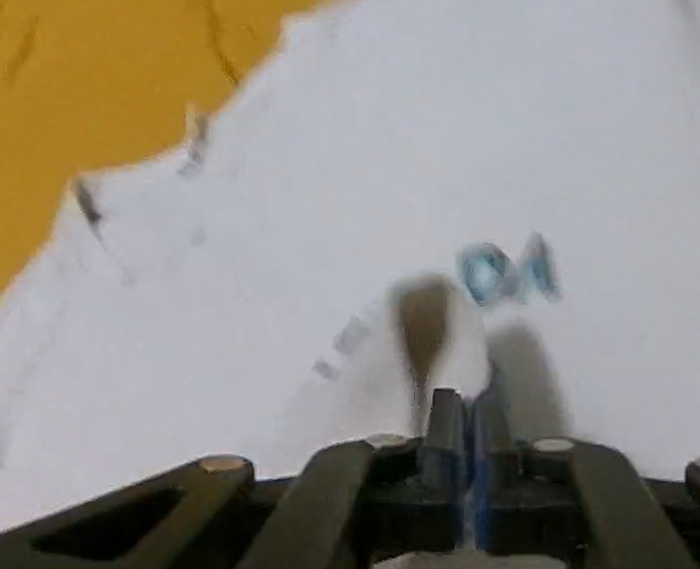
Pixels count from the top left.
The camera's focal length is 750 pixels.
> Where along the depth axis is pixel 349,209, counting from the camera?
I'd say 10.8 inches.
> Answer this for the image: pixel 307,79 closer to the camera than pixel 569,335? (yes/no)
no
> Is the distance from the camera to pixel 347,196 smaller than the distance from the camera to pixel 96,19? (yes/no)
yes
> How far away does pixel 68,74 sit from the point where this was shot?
The depth is 21.3 inches.
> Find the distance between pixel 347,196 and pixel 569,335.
It's about 4.4 inches.
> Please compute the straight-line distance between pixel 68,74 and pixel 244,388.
About 14.8 inches, straight-line.
